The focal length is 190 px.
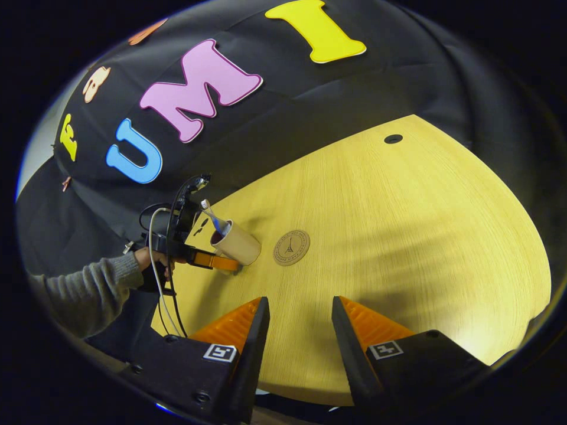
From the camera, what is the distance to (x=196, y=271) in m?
0.575

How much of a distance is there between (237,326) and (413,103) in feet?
2.260

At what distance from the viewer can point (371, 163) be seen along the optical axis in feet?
1.263

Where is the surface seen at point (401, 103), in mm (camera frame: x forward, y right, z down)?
(397, 346, -381)

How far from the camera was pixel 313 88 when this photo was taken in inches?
16.39

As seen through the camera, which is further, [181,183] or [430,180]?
[181,183]

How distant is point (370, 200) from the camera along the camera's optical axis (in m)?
0.318

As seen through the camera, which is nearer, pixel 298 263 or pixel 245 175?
pixel 298 263

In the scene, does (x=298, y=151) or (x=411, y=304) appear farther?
(x=298, y=151)

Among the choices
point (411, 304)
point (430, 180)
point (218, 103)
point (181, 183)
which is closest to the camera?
point (411, 304)

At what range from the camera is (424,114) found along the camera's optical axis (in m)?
0.391

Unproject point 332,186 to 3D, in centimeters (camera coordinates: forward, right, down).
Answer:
(42.3, 11.2, -7.0)

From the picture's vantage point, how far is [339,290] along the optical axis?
23.7 cm

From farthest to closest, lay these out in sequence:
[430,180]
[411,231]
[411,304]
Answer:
[430,180]
[411,231]
[411,304]

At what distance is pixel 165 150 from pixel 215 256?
0.538 meters

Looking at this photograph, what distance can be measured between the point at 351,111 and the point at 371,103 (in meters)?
0.073

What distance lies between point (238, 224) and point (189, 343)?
542 millimetres

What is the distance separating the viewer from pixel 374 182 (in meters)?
0.341

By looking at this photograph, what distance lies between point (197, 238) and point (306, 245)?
2.097 ft

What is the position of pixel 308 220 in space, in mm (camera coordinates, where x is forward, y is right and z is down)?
(392, 52, 19)

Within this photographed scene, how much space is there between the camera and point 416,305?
0.498 ft

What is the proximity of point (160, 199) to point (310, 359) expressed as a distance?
977 mm

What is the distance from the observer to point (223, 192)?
2.751ft
